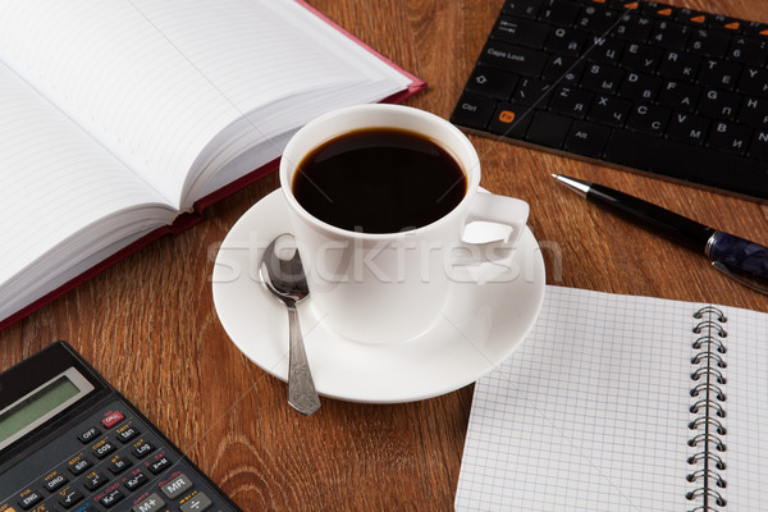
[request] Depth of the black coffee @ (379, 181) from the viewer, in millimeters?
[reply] 476
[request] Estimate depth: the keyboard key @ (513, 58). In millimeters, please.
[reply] 596
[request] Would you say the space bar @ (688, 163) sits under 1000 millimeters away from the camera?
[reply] Yes
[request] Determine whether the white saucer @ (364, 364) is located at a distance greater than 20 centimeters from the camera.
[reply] Yes
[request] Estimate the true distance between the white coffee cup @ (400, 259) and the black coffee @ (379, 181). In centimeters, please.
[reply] 4.2
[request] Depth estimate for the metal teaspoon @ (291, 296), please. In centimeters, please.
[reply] 49.5
